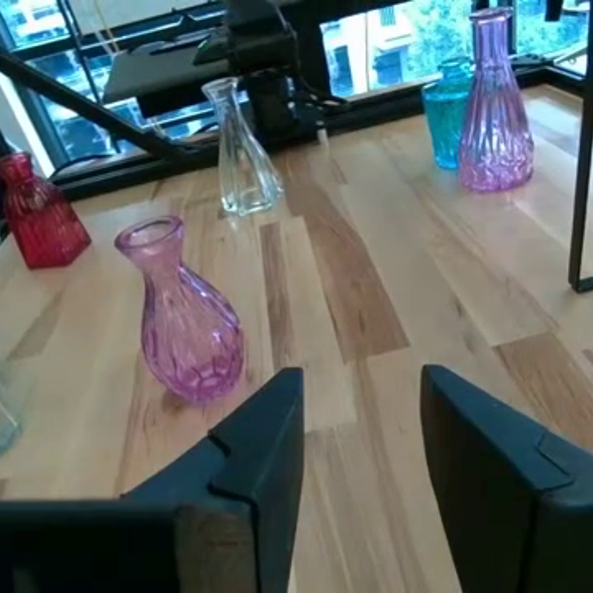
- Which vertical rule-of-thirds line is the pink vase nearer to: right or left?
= left
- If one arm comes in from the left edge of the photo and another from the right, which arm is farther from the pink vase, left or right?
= right
